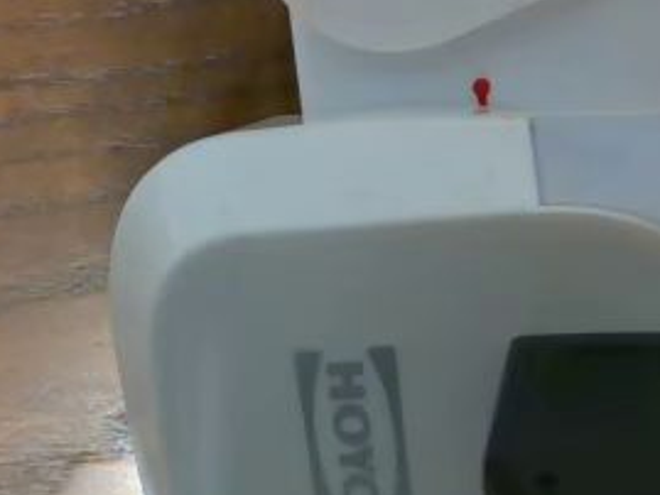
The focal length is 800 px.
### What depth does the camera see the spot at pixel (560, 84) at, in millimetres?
About 87 millimetres.

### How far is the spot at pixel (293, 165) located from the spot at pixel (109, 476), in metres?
About 0.096 metres.

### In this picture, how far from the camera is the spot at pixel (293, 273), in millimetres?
About 64 millimetres.

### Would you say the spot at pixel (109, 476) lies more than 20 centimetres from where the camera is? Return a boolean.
False

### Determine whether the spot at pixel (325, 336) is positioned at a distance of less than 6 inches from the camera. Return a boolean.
True

